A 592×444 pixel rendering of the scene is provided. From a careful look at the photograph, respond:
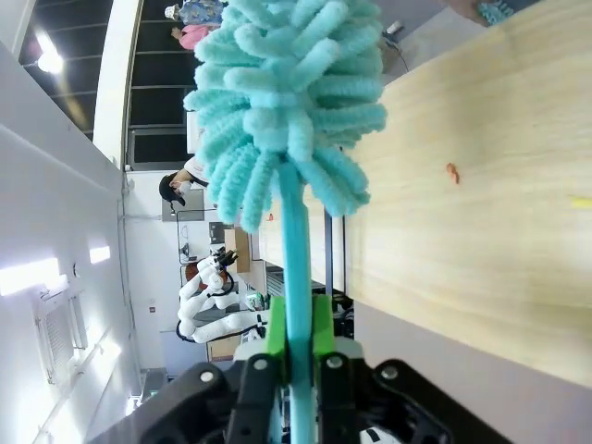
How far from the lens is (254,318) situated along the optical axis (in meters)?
2.276

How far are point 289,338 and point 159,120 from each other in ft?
20.879

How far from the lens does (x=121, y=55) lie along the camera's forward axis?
15.497 feet

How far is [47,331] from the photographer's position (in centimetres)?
223.0

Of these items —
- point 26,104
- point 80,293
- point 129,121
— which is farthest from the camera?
point 129,121

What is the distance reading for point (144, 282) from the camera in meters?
5.582

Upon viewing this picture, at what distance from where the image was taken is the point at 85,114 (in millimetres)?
4631

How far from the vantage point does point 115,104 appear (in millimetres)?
4860

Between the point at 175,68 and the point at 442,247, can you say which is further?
the point at 175,68

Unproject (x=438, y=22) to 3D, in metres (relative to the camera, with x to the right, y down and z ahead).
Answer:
(0.811, -1.169, 1.532)

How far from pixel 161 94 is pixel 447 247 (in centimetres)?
642.5

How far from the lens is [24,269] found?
2.004m

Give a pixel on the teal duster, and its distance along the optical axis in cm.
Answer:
(287, 102), 10.0 cm

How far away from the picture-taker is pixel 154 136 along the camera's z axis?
5.611m

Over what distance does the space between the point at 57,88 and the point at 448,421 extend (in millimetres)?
6360

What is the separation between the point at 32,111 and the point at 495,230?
317.0cm

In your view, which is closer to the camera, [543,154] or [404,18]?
[543,154]

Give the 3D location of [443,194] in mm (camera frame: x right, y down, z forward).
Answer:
(102, -23, 216)
